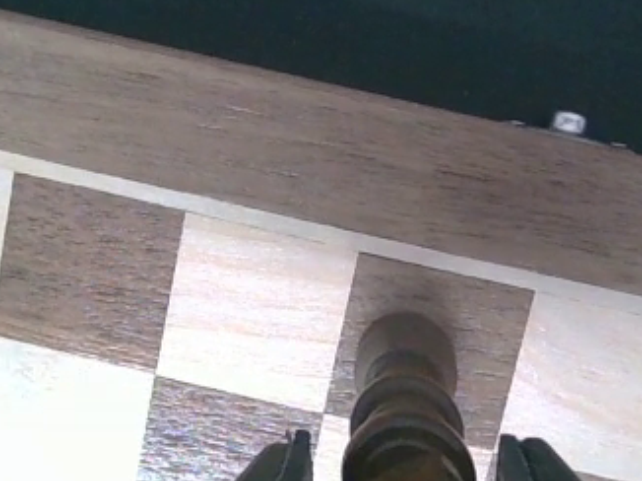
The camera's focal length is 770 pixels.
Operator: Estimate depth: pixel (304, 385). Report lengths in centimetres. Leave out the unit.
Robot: 13.7
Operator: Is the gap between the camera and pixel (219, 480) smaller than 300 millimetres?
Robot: Yep
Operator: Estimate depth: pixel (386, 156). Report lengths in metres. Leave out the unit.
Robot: 0.128
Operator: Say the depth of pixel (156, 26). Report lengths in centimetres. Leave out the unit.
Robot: 15.3
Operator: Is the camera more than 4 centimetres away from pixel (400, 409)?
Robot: Yep
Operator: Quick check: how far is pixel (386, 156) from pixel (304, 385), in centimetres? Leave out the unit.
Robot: 4.2
